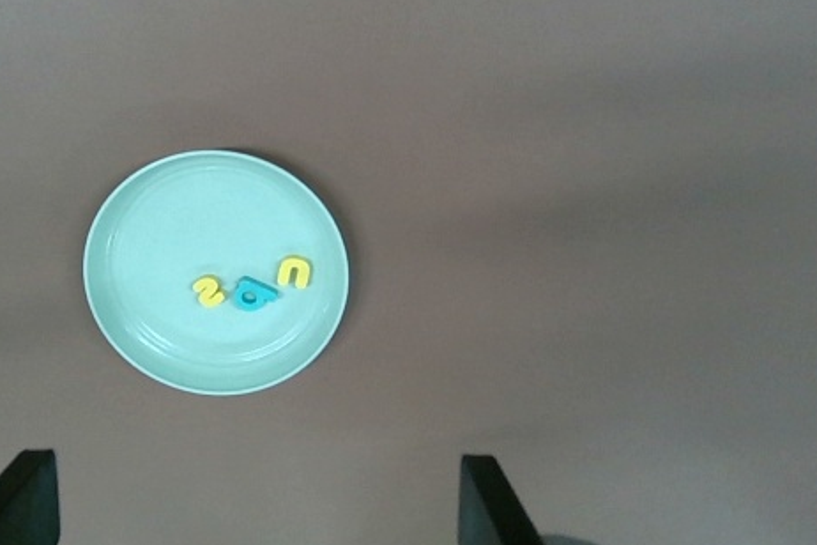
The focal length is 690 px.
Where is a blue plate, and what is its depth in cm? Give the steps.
Location: (218, 216)
Endpoints: (83, 272), (347, 272)
Span in the image = 347 − 83 = 264 px
True span ≈ 19.9 cm
Distance from the camera = focal length × true span ÷ span in the image = 690 × 19.9 ÷ 264 = 52.0 cm
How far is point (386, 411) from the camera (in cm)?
58.0
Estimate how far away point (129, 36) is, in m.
0.482
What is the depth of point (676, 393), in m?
0.571
